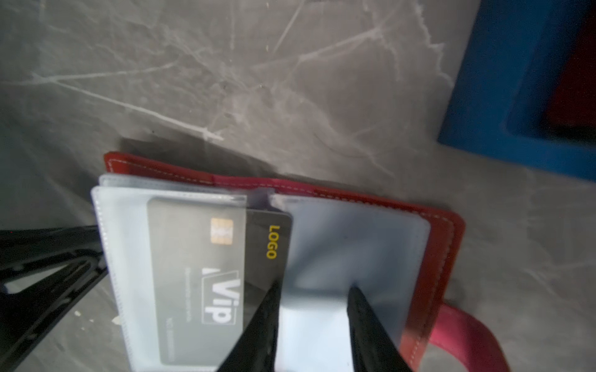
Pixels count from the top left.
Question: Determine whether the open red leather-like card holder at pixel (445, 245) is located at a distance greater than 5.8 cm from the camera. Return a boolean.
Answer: true

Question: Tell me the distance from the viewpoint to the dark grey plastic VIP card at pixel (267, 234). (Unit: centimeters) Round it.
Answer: approx. 8 cm

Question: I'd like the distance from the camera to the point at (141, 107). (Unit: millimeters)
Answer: approx. 92 mm

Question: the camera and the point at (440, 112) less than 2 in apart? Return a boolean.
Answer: false

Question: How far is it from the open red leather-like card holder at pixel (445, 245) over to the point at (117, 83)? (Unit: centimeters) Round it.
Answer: approx. 15 cm

